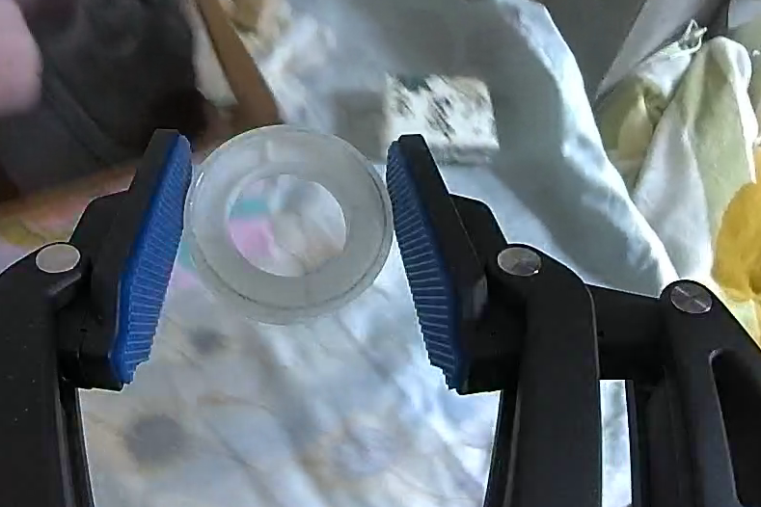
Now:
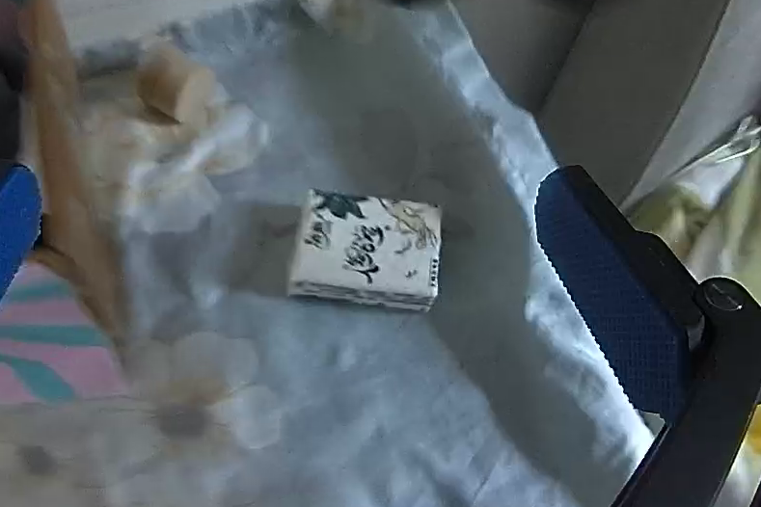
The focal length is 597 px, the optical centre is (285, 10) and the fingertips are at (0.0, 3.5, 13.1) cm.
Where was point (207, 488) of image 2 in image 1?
[356, 329]
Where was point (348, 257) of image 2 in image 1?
[428, 121]
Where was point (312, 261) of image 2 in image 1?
[402, 126]
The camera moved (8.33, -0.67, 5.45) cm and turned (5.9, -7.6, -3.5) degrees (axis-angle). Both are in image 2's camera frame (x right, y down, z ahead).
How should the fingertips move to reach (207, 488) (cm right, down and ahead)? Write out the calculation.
In image 1: (356, 329)
Lens distortion: too large to triangulate
Estimated depth ~ 17.0 cm
Right of the camera ~ -3.0 cm
Down from the camera ~ 18.1 cm
Offset = (right, down, depth) - fingertips = (-3.0, 18.1, 17.0) - (0.0, 3.5, 13.1) = (-3.0, 14.6, 3.9) cm
Between the fingers? no
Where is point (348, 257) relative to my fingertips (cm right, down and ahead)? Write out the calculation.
In image 1: (428, 121)
Lens distortion: significant, but it mostly cancels in the depth
Without the rotation = (428, 121) rotated by (-5.9, 7.6, 3.5) degrees = (510, 204)
Disparity in x = 510 - 348 = 162 px
Pixels from centre = 510 - 285 = 225 px
Depth = (focal length * move right - pixels from centre * move ahead) / disparity = (597 * 8.33 - 225 * 5.45) / 162 = (4973.01 - 1226.25) / 162 = 3746.76 / 162 = 23.1 cm
Right of the camera ~ 2.6 cm
Down from the camera ~ 10.2 cm
Offset = (right, down, depth) - fingertips = (2.6, 10.2, 23.1) - (0.0, 3.5, 13.1) = (2.6, 6.7, 10.0) cm
Between the fingers? no
